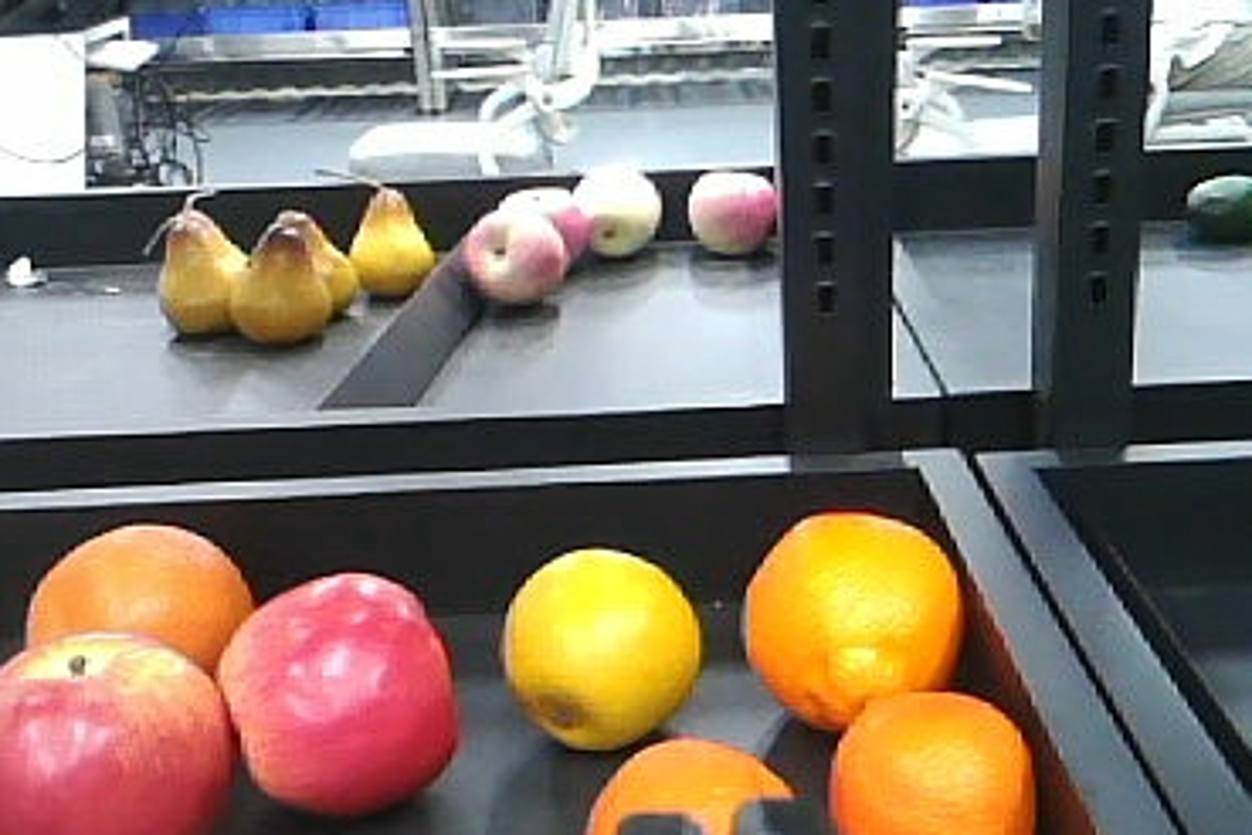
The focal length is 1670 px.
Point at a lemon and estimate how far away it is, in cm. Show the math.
Pixel: (602, 639)
Opposite edges: (530, 717), (669, 577)
Span in pixels = sqrt((669 - 530)**2 + (717 - 577)**2) = 197 px
Real span ~ 8.1 cm
Depth = focal length * real span / span in pixels = 1670 * 8.1 / 197 = 68.7 cm
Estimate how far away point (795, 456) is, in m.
0.853
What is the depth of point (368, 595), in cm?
65.0
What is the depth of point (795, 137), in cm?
79.7
